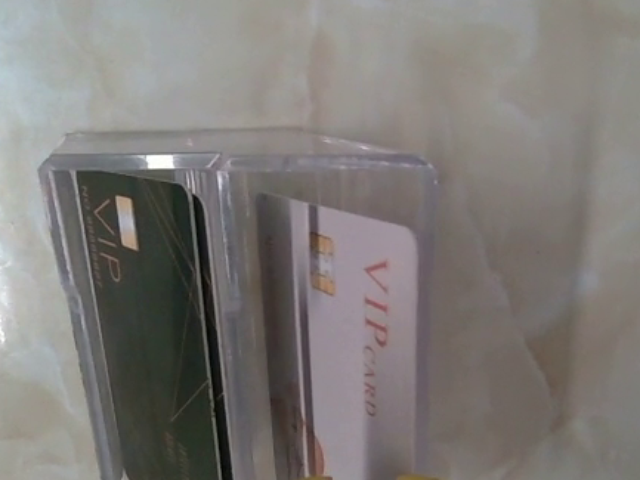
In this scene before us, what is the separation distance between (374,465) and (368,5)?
0.104 metres

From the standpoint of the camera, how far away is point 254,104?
0.481ft

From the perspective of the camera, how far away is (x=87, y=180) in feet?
0.444

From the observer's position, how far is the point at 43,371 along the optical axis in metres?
0.165

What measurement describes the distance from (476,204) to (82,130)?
0.101 m

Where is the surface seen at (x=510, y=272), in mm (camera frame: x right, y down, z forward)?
(52, 9, 154)

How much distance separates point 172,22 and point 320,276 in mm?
74

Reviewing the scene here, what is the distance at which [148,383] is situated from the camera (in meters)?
0.130

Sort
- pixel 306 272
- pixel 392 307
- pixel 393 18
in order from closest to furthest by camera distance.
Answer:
1. pixel 392 307
2. pixel 306 272
3. pixel 393 18

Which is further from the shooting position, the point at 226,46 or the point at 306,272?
the point at 226,46

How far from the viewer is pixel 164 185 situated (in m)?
0.109

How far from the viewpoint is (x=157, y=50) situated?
0.474 feet

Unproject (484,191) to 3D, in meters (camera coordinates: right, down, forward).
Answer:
(0.043, -0.013, 0.150)

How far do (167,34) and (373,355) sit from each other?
92 mm

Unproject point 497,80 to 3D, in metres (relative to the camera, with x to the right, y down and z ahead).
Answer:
(0.044, -0.039, 0.143)

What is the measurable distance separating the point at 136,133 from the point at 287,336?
2.52 inches

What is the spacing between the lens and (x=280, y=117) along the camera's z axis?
0.483 feet

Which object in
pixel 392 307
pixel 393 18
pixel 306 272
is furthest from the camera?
pixel 393 18

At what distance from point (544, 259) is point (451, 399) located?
0.157ft

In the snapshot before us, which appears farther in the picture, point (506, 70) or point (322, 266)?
point (506, 70)

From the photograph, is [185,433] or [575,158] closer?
[185,433]

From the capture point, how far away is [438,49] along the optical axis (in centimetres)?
14.2

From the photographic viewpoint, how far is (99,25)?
144 millimetres
